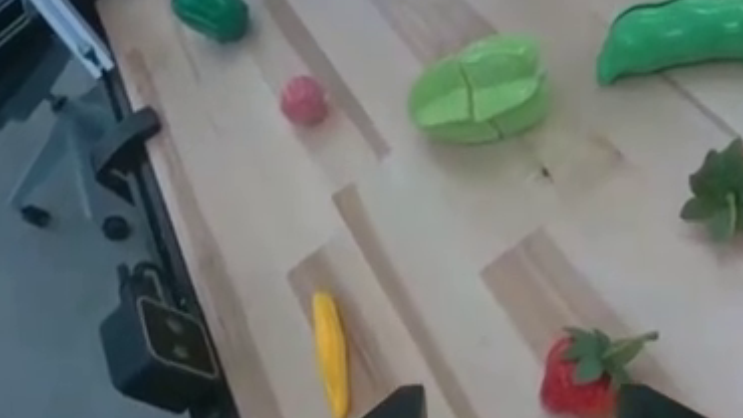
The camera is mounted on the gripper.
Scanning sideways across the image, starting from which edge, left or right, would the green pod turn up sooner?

Right.

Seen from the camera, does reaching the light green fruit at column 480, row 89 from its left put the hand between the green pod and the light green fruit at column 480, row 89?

No.

